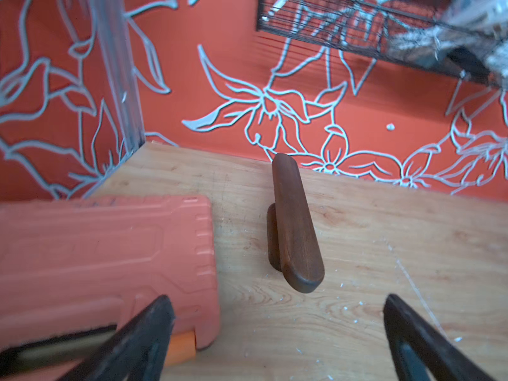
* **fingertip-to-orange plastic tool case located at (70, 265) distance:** 24.0 centimeters
